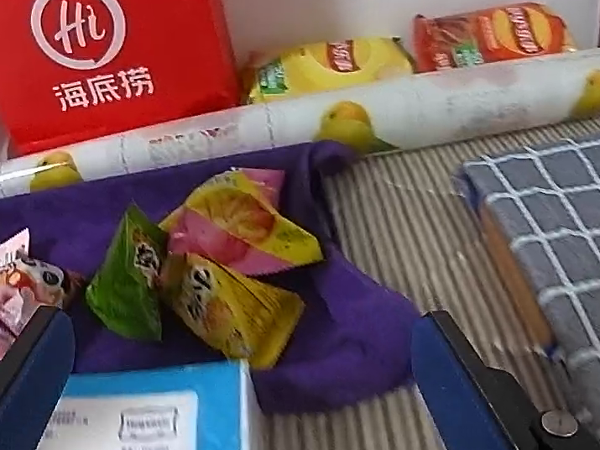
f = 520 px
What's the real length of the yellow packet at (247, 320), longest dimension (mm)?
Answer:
My estimate is 83 mm.
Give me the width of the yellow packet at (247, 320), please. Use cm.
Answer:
Just about 4.4 cm.
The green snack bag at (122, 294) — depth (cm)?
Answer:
31.3 cm from the camera.
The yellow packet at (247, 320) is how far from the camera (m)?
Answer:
0.283 m.
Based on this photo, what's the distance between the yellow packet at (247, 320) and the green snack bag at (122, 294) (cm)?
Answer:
Roughly 8.4 cm in a straight line.
